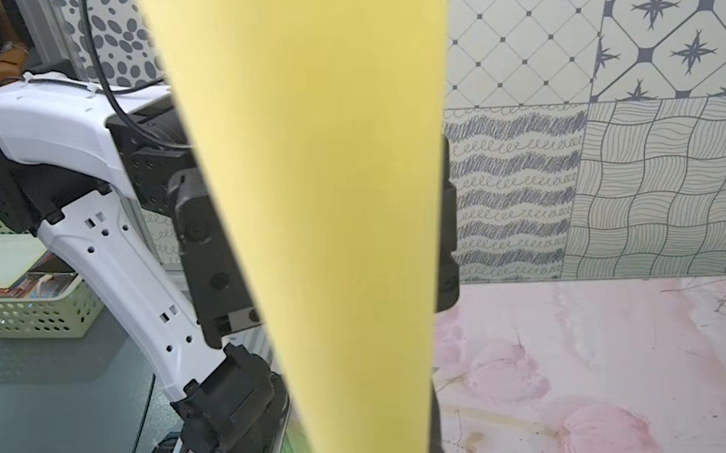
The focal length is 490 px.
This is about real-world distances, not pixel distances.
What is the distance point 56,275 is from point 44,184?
15.48 inches

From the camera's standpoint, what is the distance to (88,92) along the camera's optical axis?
0.348 metres

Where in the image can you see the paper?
[319, 108]

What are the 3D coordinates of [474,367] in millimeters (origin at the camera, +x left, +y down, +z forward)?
(-148, 170, 643)

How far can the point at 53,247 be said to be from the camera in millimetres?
438

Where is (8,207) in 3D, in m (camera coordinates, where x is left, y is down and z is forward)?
(0.297, -0.017, 0.427)

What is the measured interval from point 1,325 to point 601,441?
0.826 meters

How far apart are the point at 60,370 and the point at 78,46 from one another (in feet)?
1.356

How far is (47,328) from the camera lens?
746mm

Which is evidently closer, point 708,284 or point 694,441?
point 694,441

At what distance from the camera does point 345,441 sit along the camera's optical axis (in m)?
0.062

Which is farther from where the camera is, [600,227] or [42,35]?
[600,227]

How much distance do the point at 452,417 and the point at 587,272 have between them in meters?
0.359

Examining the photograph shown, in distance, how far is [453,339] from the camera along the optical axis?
679 mm

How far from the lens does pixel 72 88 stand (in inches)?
13.92

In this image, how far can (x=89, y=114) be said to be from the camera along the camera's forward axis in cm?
31.8

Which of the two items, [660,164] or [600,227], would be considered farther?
[600,227]

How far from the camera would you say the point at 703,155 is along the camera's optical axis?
25.69 inches
